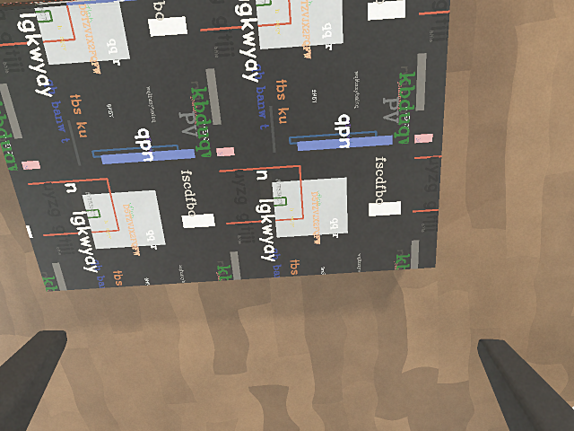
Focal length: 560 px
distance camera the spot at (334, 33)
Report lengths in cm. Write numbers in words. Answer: twenty-one centimetres
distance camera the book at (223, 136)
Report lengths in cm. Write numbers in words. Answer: twenty-three centimetres
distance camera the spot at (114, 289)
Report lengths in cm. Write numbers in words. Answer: twenty-nine centimetres
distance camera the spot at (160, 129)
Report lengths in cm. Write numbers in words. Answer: twenty-three centimetres
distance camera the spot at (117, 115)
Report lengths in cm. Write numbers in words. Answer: twenty-two centimetres
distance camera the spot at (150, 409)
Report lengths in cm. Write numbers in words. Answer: thirty-two centimetres
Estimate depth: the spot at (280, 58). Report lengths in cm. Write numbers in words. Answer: twenty-one centimetres
